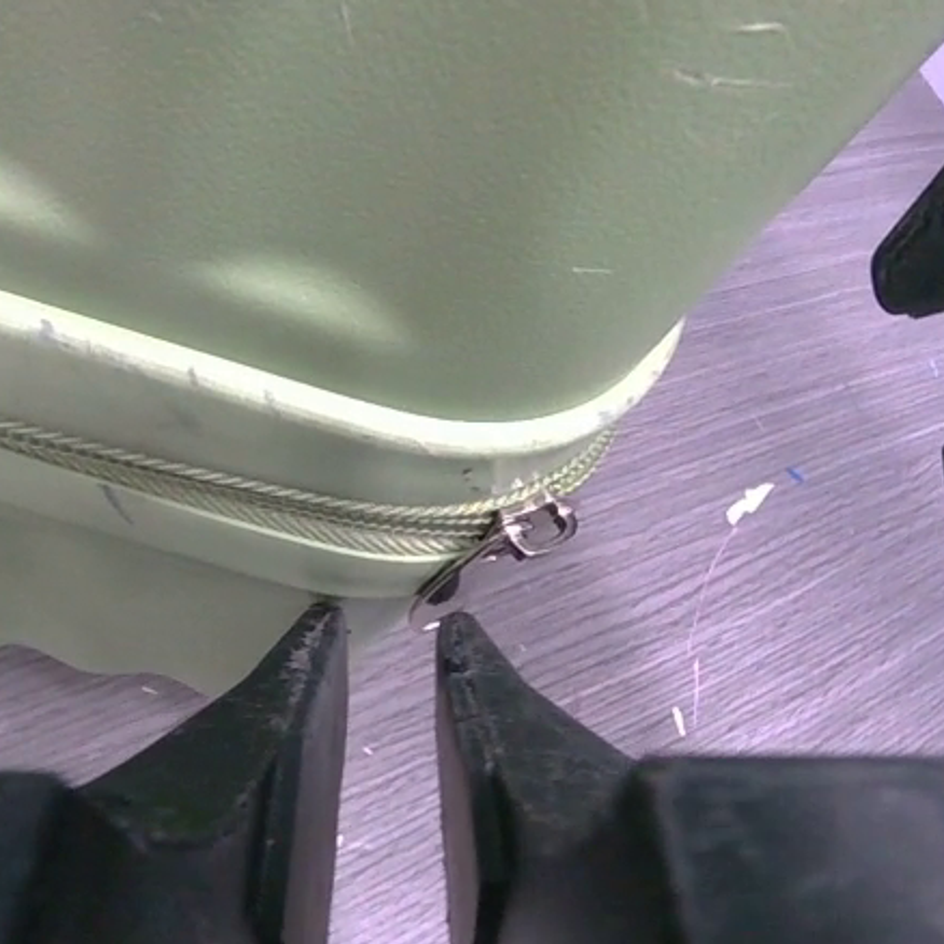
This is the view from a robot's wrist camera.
Of the luggage at column 70, row 328 and the zip at column 393, row 529, the manipulator's fingertips sit nearer to the zip.
